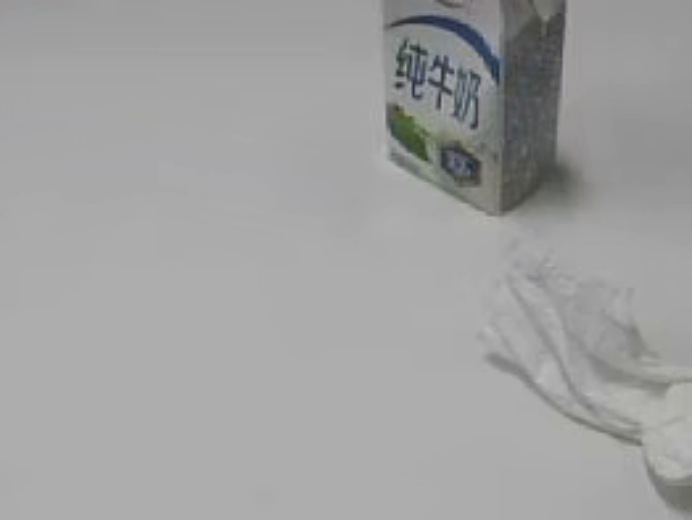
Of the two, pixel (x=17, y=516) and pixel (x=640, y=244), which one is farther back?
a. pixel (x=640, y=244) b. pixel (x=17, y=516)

a. pixel (x=640, y=244)

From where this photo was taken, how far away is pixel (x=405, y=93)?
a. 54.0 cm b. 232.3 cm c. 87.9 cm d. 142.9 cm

a. 54.0 cm

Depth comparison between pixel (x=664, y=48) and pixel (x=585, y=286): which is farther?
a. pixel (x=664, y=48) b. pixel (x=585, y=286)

a. pixel (x=664, y=48)

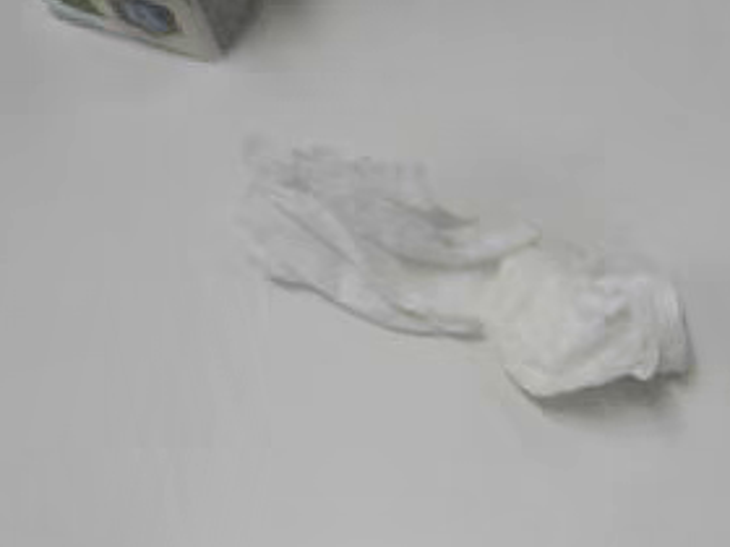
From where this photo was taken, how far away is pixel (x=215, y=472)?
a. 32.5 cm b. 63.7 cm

a. 32.5 cm

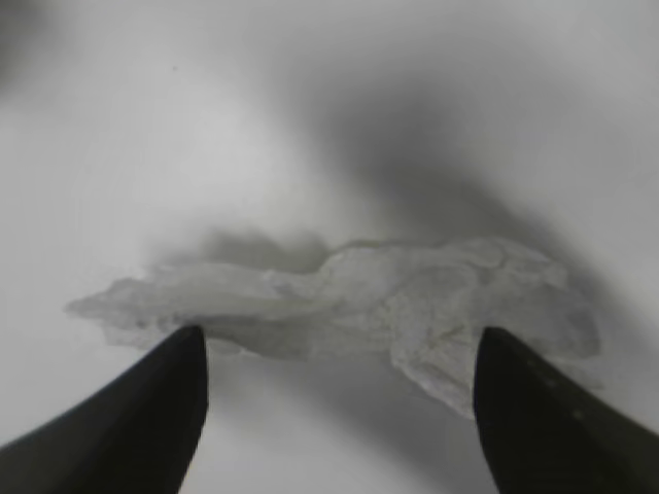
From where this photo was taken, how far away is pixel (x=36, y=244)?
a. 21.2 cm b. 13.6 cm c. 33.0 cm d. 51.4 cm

b. 13.6 cm

